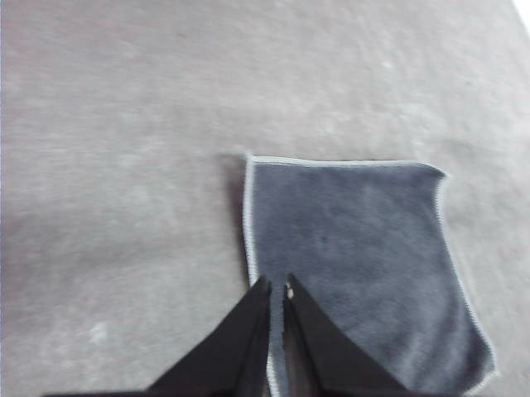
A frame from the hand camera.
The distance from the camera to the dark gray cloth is 34.3 centimetres.
